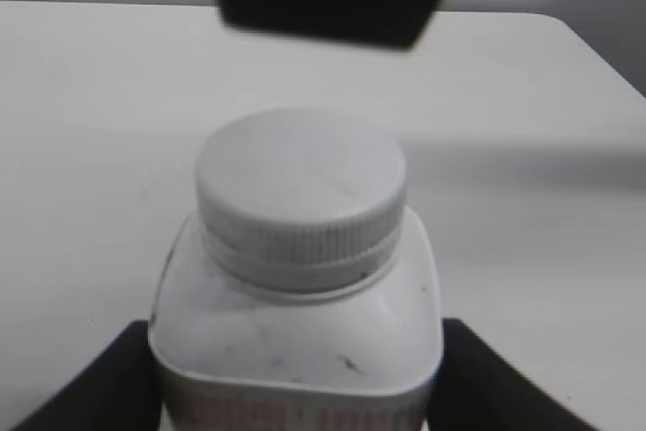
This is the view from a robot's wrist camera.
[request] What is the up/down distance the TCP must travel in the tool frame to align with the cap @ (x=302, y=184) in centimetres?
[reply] 4.0 cm up
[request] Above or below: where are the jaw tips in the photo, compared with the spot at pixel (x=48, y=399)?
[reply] above
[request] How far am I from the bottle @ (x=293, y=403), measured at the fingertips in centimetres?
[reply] ~2.2 cm
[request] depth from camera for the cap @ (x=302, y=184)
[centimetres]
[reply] ~9.5 cm
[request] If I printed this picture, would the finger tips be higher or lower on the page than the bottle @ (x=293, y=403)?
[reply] higher
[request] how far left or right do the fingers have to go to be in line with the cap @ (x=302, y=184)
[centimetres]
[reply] 0.1 cm to the right
